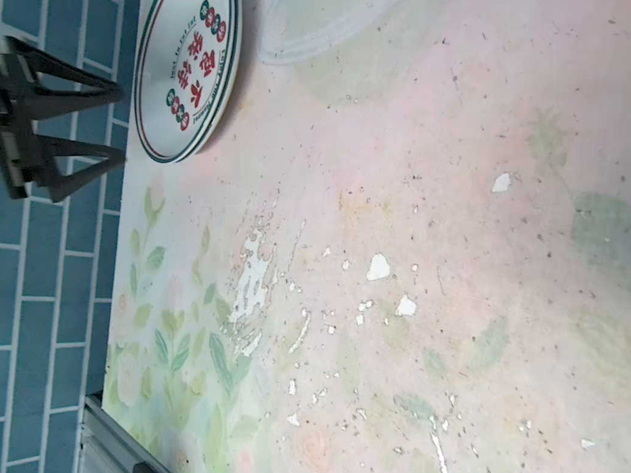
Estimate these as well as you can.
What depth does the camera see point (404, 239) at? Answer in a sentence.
Along the camera's viewing axis, point (404, 239) is 10.6 in out.
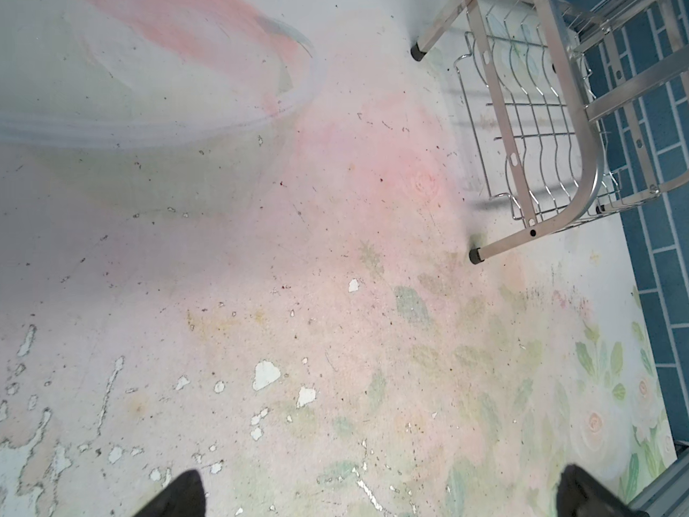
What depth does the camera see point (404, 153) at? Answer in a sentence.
Along the camera's viewing axis, point (404, 153) is 14.5 in out.
